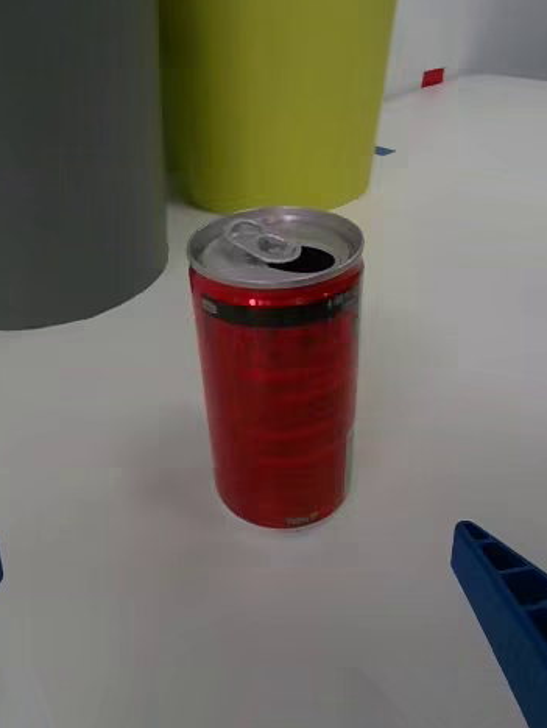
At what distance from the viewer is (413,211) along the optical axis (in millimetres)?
460

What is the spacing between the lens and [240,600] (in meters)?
0.194

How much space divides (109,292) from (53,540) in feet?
0.563

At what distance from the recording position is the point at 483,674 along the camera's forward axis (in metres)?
0.169

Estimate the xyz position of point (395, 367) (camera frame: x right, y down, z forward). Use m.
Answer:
(0.059, 0.002, 0.302)

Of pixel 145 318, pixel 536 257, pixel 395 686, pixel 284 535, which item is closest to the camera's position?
pixel 395 686

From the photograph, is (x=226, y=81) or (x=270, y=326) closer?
(x=270, y=326)

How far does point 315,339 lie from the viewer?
173mm

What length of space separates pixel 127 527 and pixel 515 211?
36.4cm

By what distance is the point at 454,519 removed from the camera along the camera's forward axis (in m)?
0.219

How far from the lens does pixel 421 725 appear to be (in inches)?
6.25

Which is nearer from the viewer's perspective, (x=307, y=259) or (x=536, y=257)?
(x=307, y=259)

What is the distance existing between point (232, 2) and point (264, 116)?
71mm

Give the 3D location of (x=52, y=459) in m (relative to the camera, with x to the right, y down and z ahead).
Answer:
(-0.094, 0.041, 0.255)

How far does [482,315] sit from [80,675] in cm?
26.2

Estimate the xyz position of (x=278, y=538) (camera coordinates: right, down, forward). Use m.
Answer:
(0.001, 0.062, 0.216)

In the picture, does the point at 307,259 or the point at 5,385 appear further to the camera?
the point at 5,385

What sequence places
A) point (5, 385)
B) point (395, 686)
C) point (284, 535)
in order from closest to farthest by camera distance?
point (395, 686) < point (284, 535) < point (5, 385)

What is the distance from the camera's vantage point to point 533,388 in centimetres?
28.1

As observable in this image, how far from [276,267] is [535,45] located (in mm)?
839

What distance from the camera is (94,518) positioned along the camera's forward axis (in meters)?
0.226

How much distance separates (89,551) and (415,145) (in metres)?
0.501

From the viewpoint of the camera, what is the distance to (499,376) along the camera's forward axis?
29.2 centimetres
